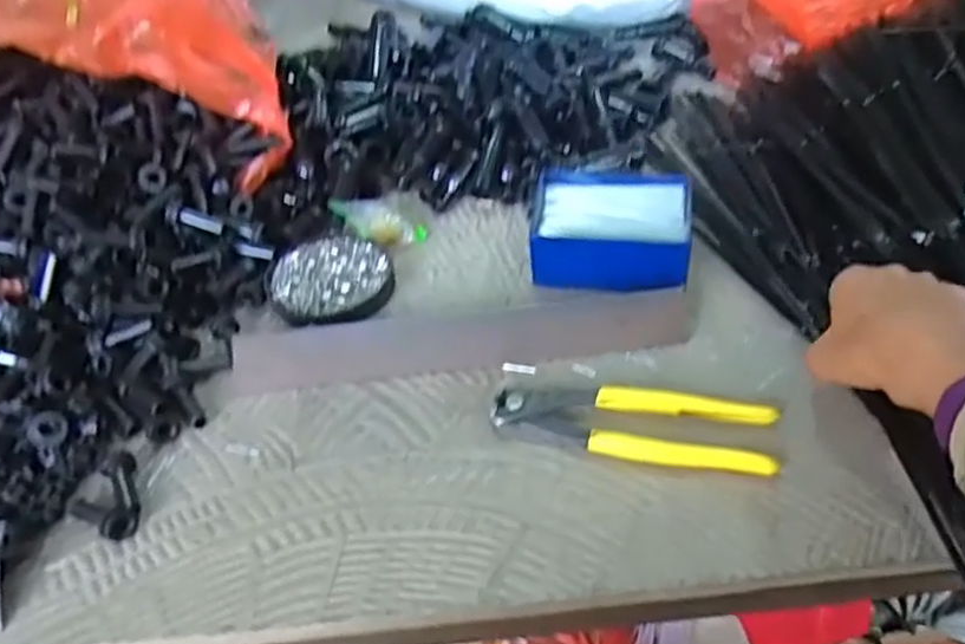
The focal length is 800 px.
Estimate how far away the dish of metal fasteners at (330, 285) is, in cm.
55.1
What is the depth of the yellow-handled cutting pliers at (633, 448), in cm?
46.2
